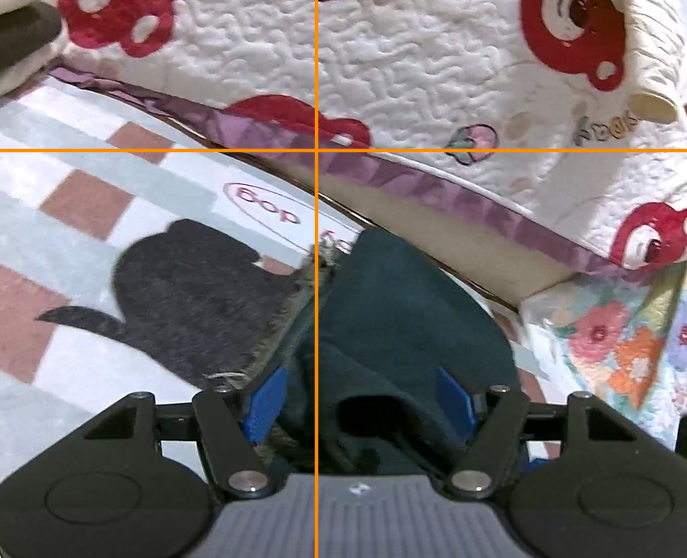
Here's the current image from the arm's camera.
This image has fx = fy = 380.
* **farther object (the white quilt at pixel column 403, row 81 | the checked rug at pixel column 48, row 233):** white quilt
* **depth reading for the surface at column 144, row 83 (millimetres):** 373
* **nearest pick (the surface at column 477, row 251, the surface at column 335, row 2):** surface at column 335, row 2
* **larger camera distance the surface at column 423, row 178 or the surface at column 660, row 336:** surface at column 660, row 336
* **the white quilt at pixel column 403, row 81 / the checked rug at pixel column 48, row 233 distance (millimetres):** 406
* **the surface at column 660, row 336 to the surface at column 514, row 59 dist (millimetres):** 664
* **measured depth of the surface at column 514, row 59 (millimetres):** 396
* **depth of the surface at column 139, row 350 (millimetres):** 212
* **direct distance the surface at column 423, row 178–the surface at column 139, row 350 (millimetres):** 416
